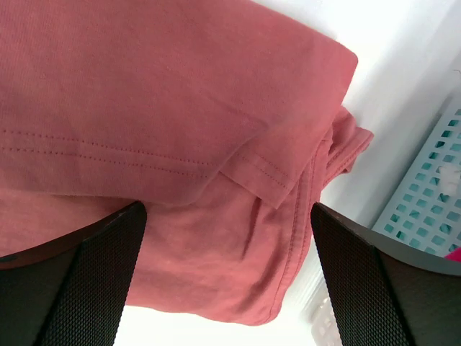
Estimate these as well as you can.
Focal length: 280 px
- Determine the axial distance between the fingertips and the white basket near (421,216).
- 3.6 cm
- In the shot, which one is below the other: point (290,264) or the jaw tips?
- point (290,264)
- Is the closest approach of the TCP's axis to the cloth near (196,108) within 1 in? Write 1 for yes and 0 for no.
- 0
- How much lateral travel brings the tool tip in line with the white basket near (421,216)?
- 15.6 cm right
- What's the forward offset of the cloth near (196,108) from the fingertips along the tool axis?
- 3.1 cm
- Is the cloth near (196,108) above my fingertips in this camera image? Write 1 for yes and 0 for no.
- 1
